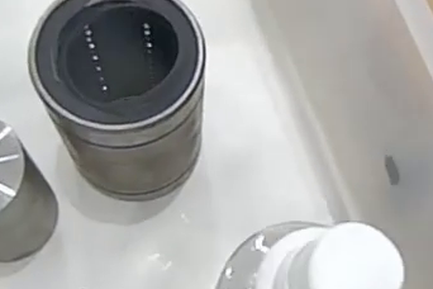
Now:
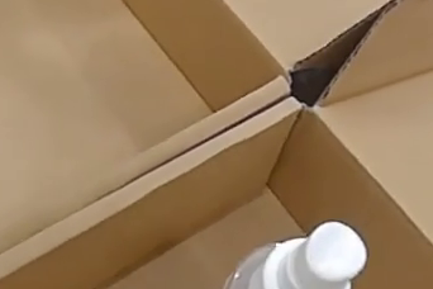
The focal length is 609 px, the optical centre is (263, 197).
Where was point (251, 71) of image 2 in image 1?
out of view
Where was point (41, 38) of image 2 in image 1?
out of view
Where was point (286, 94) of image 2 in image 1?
out of view
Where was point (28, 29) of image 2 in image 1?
out of view
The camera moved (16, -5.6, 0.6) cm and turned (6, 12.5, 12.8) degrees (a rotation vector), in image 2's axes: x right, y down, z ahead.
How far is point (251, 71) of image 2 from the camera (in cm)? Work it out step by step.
In image 1: out of view, so can't triangulate
Estimated depth ≈ 29.2 cm
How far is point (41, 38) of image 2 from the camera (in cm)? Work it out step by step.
In image 1: out of view, so can't triangulate
Estimated depth ≈ 33.1 cm
